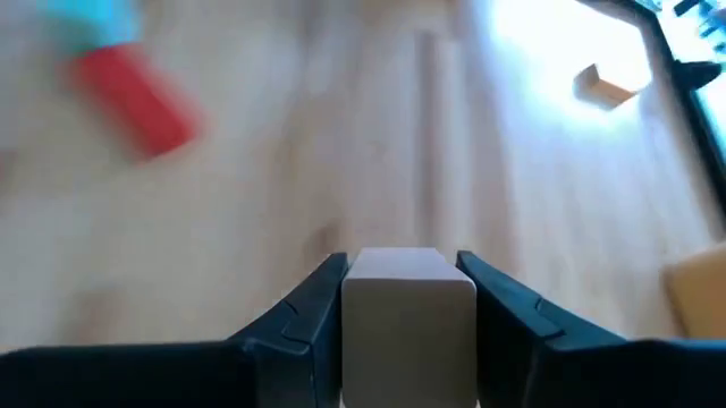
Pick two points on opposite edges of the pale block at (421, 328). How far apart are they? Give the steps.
Physical size ≈ 2.9 cm
Edges: (343, 328), (475, 328)
Apparent size = 475 − 343 = 132 px
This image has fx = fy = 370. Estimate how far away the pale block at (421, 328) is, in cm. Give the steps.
Distance = focal length × physical size ÷ apparent size = 370 × 2.9 ÷ 132 = 8.1 cm
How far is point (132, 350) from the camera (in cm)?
3.6
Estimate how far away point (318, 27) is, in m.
0.279
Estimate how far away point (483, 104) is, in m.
0.326
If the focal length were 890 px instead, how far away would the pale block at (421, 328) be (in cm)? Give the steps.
Distance = focal length × physical size ÷ apparent size = 890 × 2.9 ÷ 132 = 19.6 cm
